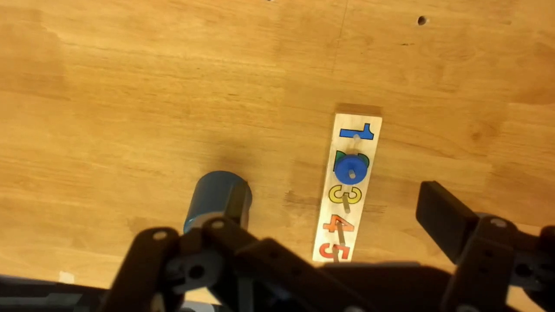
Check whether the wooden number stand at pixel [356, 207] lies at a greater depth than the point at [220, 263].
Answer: yes
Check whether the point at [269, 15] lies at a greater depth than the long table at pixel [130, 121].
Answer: no
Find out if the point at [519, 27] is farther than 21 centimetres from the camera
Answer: yes
